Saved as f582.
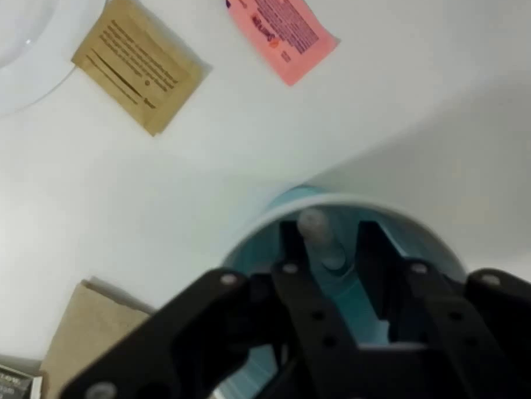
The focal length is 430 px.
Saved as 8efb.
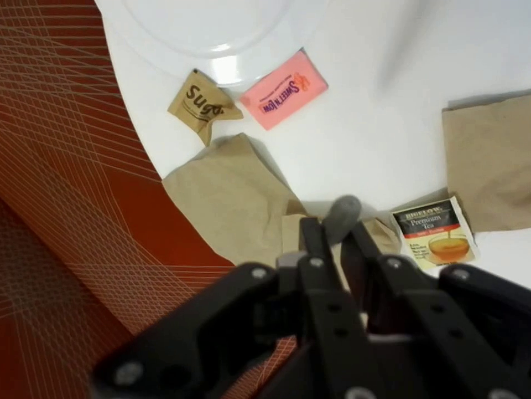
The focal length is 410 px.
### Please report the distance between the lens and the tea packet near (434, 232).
0.335 m.

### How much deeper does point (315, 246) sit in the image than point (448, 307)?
0.043 m.

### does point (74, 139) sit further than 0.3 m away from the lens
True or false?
True.

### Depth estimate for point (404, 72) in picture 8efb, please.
0.288 m.

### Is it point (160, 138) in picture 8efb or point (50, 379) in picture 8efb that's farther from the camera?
Point (50, 379) in picture 8efb.

